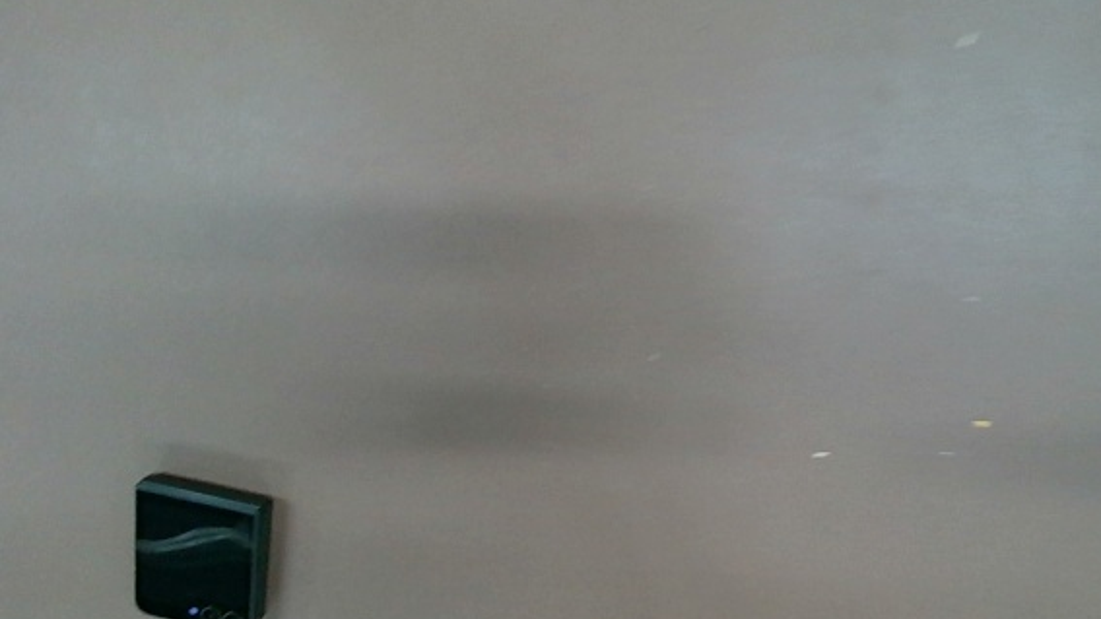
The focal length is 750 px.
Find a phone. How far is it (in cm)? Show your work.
Pixel: (200, 532)
Opposite edges: (137, 549), (267, 559)
Apparent size = √((267 − 137)² + (559 − 549)²) = 130 px
Actual size ≈ 7.4 cm
Depth = focal length × actual size / apparent size = 750 × 7.4 / 130 = 42.7 cm
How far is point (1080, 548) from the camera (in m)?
0.38
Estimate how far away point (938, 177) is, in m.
0.35
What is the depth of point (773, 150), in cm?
35.3
